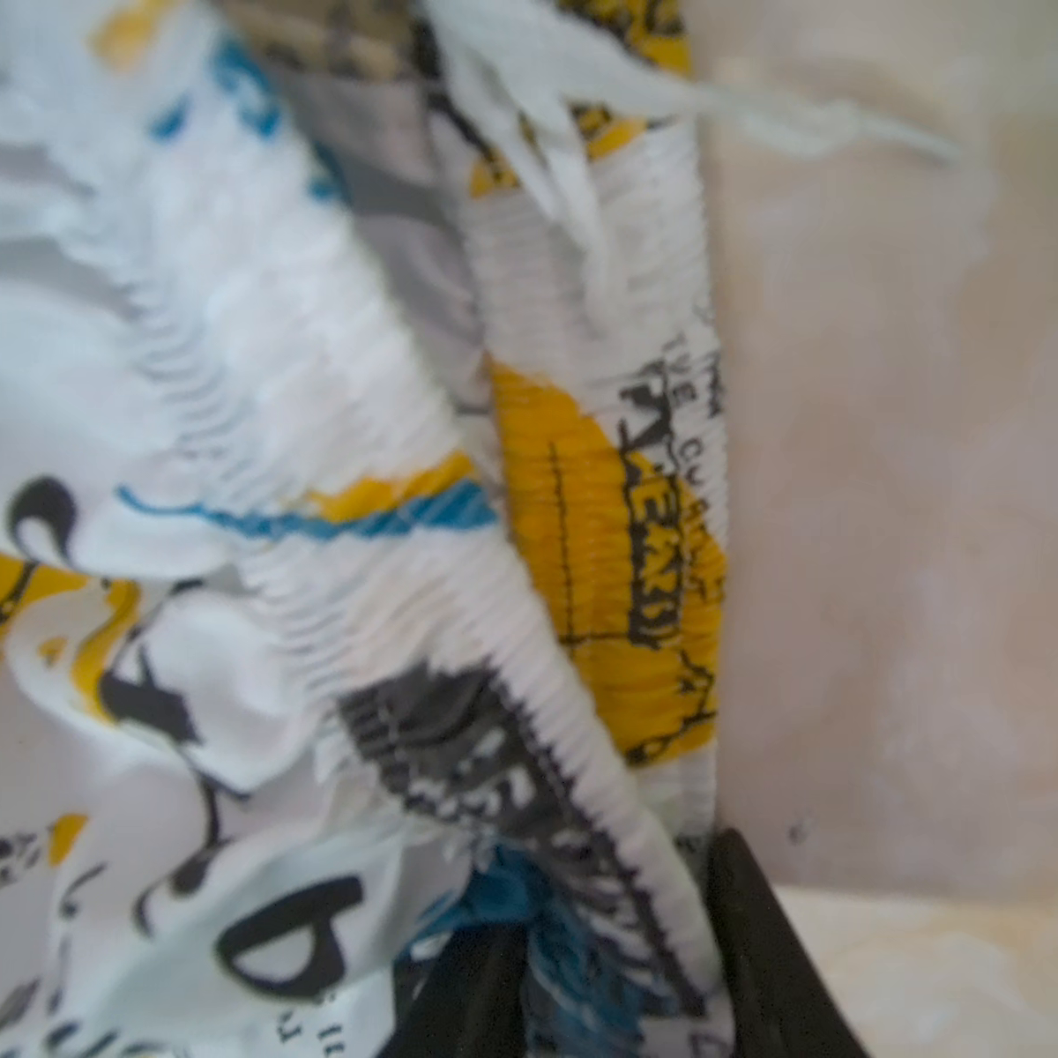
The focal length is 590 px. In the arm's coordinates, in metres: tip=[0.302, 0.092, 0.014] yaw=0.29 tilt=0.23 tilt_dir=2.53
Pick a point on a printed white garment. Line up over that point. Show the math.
Printed white garment: at (26, 648)
Where the gripper would land: (610, 864)
Offset right in the picture ≈ -0.076 m
Offset up in the picture ≈ 0.038 m
Picture right, in the arm's axes = (cos(yaw), sin(yaw)) = (cos(0.29), sin(0.29)) = (0.958, 0.286)
Picture up, in the arm's axes = (-sin(yaw), cos(yaw)) = (-0.286, 0.958)
Move = offset right × picture right + offset up × picture up = -0.076 × (0.958, 0.286) + 0.038 × (-0.286, 0.958) = (-0.084, 0.015) m
New position = tip + move = (0.302, 0.092) + (-0.084, 0.015) = (0.218, 0.107) m
Distance to move = √((-0.084)² + 0.015²) = 0.085 m
Lined up before the move (within 0.02 m)? 0.085 ≥ 0.02, so no
